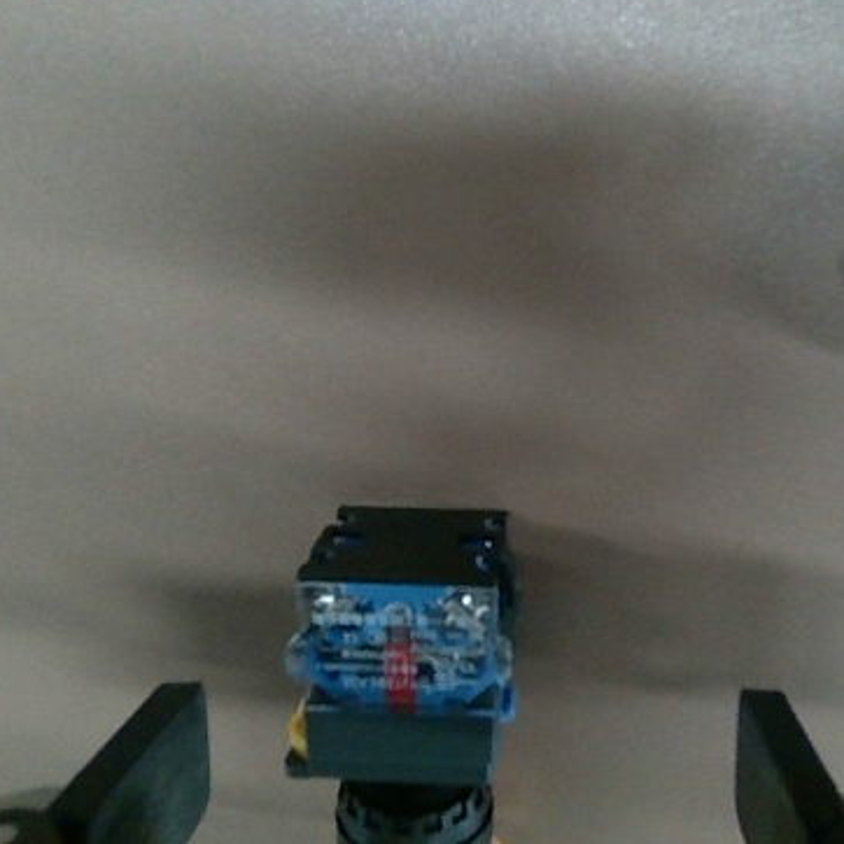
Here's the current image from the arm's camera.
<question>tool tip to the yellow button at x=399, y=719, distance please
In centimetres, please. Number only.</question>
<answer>2.0</answer>
